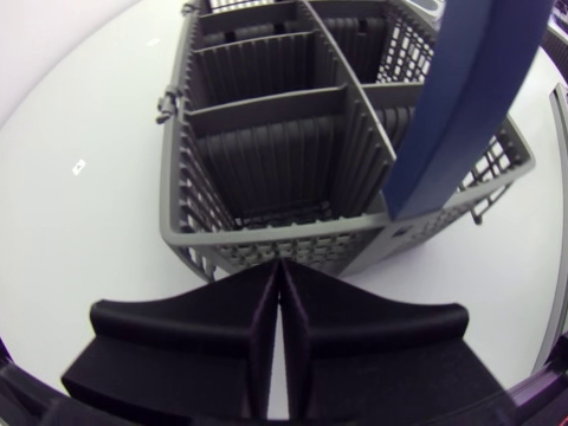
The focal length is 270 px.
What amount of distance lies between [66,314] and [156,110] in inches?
9.06

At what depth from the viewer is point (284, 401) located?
14.9 cm

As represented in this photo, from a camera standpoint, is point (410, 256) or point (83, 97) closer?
point (410, 256)

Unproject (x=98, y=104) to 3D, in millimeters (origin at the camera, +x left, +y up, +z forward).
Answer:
(245, 138, 271)

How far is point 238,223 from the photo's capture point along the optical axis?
0.654ft

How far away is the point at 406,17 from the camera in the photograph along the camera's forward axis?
153 millimetres

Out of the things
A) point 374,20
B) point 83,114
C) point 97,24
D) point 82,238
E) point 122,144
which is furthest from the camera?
point 97,24

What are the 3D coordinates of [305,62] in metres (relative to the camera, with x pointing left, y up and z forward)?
(-0.016, 0.105, 0.167)

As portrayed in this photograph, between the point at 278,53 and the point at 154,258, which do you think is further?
the point at 154,258

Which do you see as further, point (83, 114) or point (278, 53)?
point (83, 114)

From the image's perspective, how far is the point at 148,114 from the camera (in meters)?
0.253

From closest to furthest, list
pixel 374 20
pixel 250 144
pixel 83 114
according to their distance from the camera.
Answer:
1. pixel 250 144
2. pixel 374 20
3. pixel 83 114

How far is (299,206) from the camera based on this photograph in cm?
20.1

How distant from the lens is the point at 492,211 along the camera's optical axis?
0.630 feet

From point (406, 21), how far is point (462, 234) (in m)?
0.178

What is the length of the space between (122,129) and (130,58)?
0.162m

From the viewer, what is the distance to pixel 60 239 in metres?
0.200

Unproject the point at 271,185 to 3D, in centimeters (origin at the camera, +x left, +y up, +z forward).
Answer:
(0.8, 1.8, 17.3)

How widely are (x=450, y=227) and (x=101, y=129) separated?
37.3cm

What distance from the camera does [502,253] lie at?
177mm

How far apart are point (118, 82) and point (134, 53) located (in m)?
0.071

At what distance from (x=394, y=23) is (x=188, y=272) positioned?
0.853ft

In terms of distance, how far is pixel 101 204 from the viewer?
0.213 metres
